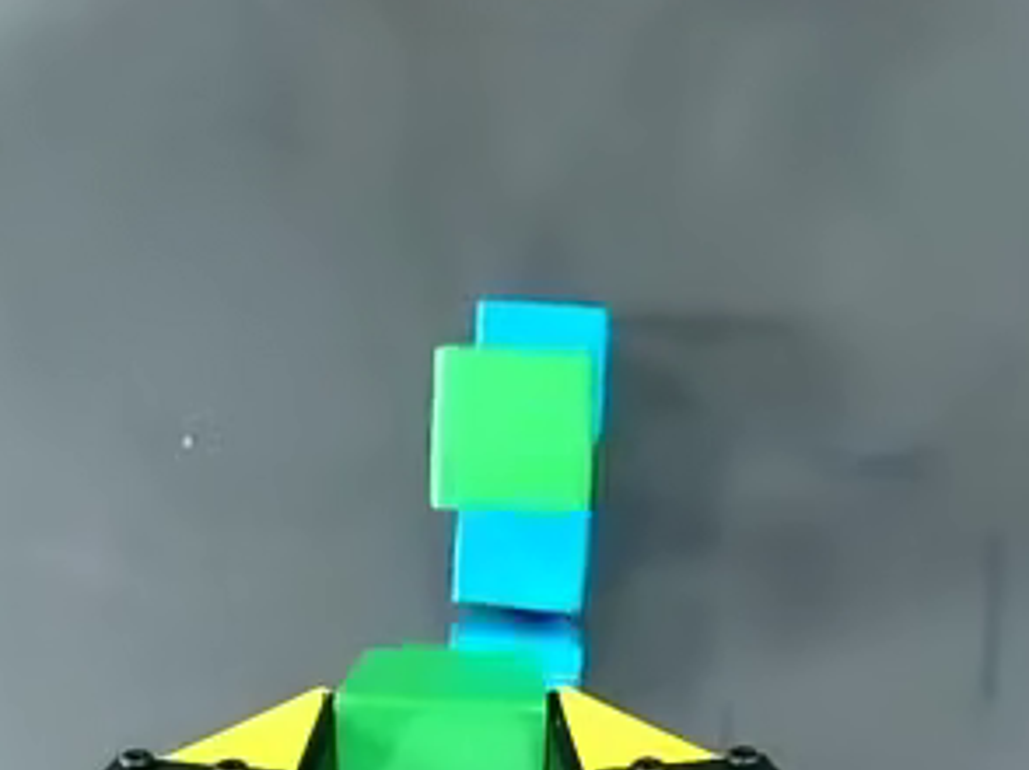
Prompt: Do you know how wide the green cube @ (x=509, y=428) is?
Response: 1.2 inches

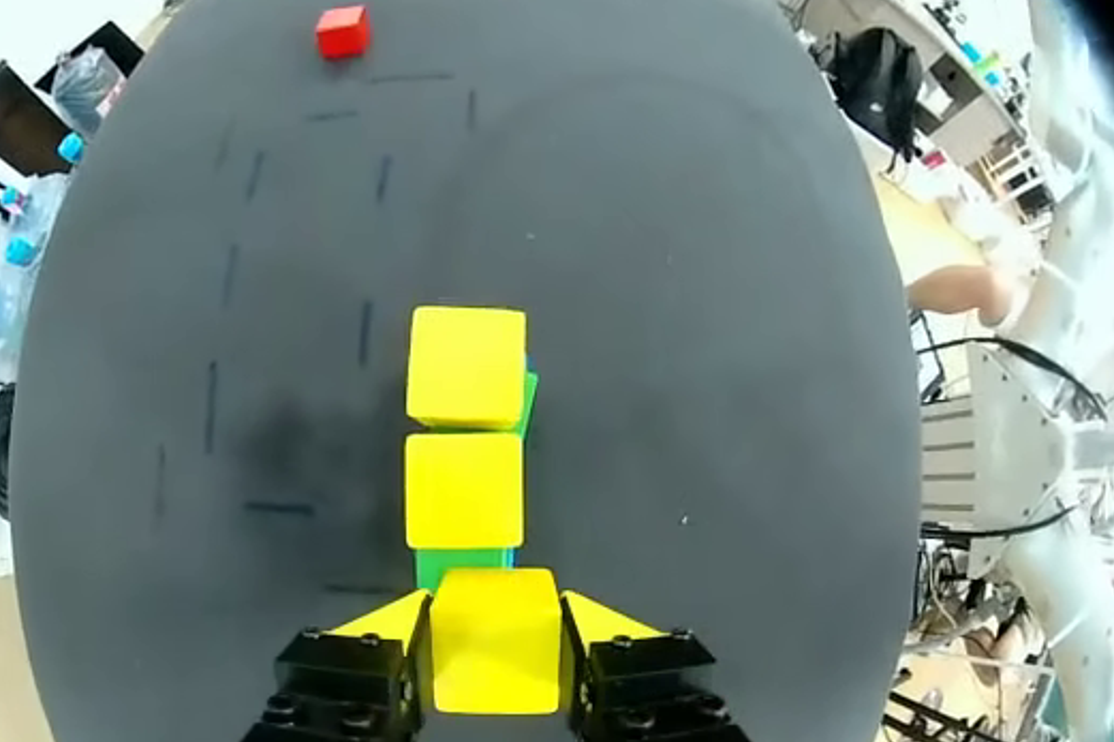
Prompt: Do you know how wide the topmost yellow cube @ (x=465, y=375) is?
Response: 1.2 inches

